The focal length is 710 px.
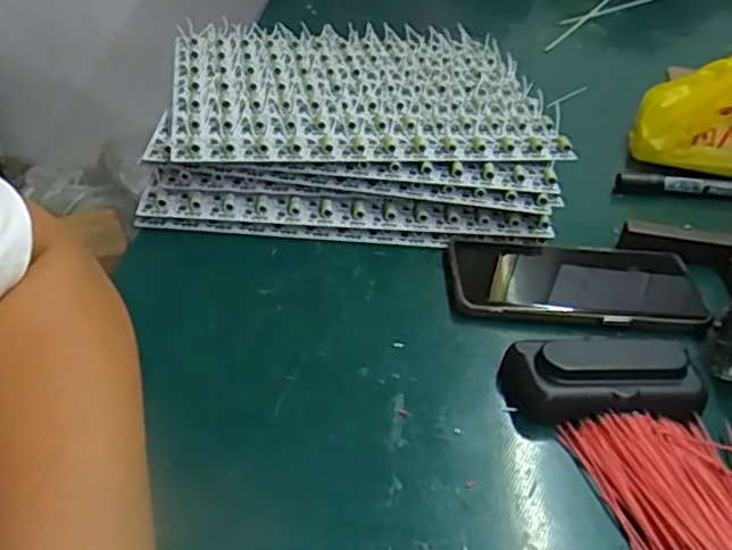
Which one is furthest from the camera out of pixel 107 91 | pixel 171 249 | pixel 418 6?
pixel 107 91

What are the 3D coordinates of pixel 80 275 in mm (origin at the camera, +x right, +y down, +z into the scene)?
(-125, 0, 313)

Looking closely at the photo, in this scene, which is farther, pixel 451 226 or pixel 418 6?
pixel 418 6

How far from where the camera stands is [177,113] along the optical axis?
1.737ft

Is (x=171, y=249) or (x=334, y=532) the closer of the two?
(x=334, y=532)

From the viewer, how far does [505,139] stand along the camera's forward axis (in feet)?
1.777

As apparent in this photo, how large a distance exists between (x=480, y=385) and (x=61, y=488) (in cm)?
22.8

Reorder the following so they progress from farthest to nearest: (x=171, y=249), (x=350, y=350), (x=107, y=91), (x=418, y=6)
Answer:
(x=107, y=91) > (x=418, y=6) > (x=171, y=249) > (x=350, y=350)

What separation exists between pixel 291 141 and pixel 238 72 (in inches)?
5.16

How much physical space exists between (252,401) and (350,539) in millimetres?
92

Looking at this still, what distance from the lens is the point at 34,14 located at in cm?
147.8

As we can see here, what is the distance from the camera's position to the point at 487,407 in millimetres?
388

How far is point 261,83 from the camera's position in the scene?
581 mm

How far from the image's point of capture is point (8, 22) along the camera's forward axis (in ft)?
4.897

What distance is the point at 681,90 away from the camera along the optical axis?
60.9cm

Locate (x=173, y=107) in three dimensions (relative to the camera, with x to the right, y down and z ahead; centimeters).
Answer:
(-14.6, -12.7, 54.2)

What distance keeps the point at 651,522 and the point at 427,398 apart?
0.123m

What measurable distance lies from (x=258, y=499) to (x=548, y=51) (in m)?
0.720

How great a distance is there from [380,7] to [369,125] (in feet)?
1.911

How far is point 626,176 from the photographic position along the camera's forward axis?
1.925 feet

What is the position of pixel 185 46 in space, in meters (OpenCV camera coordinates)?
(-0.158, -0.201, 0.626)

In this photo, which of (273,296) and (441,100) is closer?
(273,296)

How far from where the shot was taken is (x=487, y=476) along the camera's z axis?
1.144 feet
